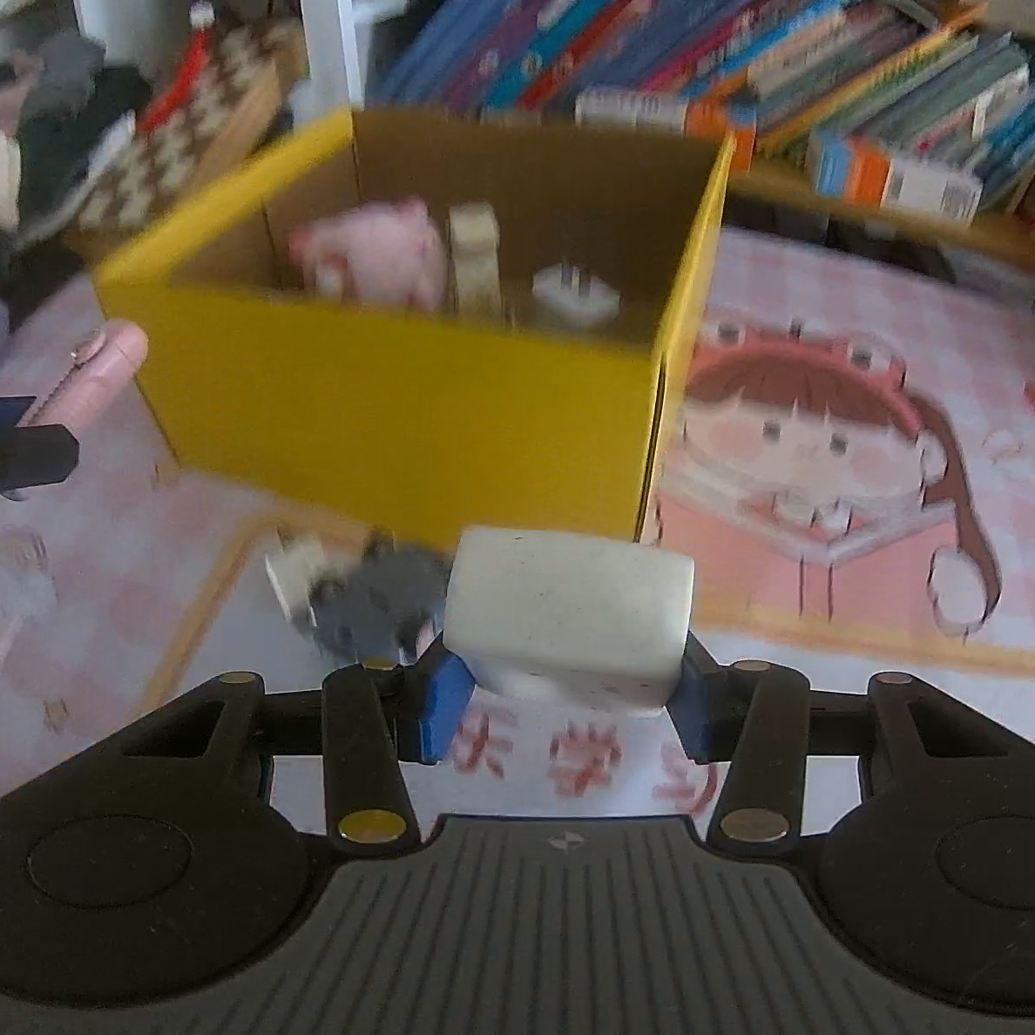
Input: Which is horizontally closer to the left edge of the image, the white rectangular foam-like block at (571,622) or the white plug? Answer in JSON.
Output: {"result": "the white plug"}
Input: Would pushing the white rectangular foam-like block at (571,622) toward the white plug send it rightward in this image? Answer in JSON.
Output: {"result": "no"}
